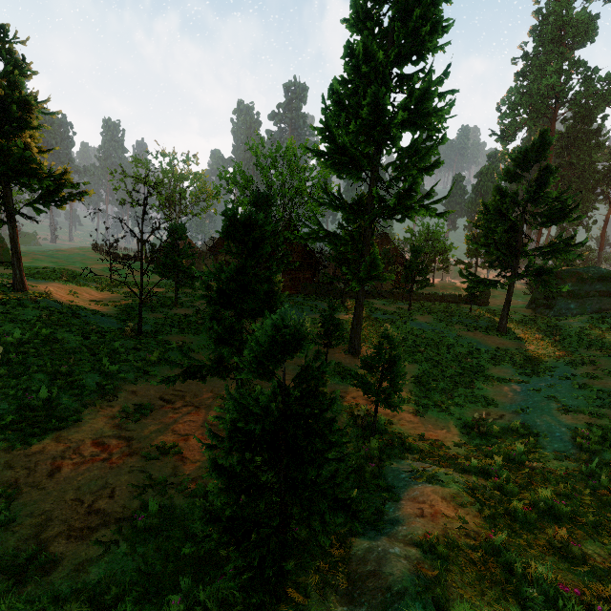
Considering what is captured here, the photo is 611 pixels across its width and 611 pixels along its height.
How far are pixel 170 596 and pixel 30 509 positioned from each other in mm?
3367

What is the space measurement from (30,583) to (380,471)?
263 inches

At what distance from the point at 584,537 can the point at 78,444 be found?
10.4 metres

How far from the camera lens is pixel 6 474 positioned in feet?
19.4

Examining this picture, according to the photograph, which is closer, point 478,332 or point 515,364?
point 515,364

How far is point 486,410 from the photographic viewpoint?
1324cm

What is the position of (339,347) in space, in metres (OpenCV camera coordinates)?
(2.17, 2.71, 19.52)

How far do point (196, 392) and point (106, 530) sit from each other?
20.6ft

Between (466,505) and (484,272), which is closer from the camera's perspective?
(466,505)

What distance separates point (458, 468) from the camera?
26.2 ft

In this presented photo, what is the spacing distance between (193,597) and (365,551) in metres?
2.41

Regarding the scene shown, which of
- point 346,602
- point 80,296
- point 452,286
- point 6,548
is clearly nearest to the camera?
point 346,602

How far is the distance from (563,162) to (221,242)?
56.4 m

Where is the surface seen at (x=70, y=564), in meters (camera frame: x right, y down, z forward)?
(-3.28, 3.61, 4.25)

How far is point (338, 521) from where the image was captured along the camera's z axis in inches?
112

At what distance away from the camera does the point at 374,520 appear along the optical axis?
5.59 metres

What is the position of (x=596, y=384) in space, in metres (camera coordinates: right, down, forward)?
(13.39, 3.63, 14.07)

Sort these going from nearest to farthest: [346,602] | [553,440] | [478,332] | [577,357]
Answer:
[346,602] → [553,440] → [577,357] → [478,332]

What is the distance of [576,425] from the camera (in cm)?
1097

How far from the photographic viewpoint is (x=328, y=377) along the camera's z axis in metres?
15.0

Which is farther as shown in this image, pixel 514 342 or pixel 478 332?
pixel 478 332

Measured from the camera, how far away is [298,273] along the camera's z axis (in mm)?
33344

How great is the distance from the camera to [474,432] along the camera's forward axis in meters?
11.0
